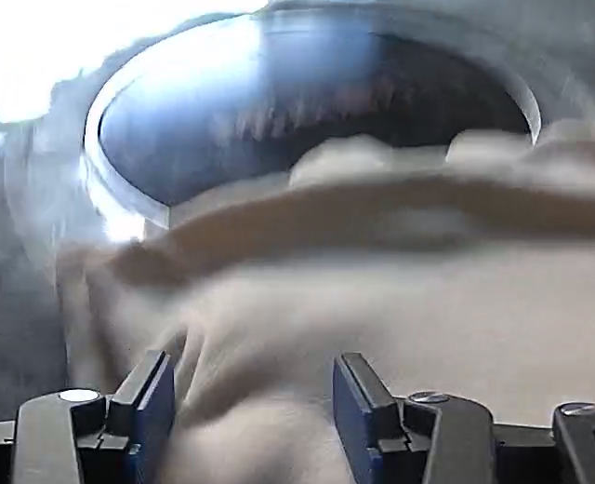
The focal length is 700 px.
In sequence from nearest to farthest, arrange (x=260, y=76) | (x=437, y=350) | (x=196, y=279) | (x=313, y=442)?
(x=313, y=442) → (x=437, y=350) → (x=196, y=279) → (x=260, y=76)

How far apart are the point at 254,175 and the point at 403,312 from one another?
0.415ft

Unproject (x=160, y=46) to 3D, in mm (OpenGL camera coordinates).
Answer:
(-85, 122, -414)

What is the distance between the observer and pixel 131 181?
0.976 feet

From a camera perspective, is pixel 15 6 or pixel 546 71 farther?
pixel 15 6

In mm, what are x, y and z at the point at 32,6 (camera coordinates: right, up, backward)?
(-207, 183, -489)

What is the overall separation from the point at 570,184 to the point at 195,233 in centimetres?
13.6

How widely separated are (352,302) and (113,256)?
8.2 centimetres

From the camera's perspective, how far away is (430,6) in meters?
0.459

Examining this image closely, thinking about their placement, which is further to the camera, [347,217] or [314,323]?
[347,217]

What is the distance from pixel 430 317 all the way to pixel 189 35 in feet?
0.985

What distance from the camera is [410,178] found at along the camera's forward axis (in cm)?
24.4

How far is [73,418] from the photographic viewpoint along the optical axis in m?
0.102

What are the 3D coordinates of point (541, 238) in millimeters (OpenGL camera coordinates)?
(85, 0, -229)

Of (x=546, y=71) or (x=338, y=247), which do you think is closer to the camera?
(x=338, y=247)

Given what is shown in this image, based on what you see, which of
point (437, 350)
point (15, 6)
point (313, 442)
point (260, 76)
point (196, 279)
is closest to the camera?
point (313, 442)

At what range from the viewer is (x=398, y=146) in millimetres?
317

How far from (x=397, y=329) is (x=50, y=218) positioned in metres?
0.163

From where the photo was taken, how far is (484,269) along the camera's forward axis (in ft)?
0.703

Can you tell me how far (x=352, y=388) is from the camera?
126 millimetres

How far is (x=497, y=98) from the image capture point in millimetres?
353

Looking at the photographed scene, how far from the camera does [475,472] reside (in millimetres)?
82

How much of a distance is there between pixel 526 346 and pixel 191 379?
9.4 centimetres
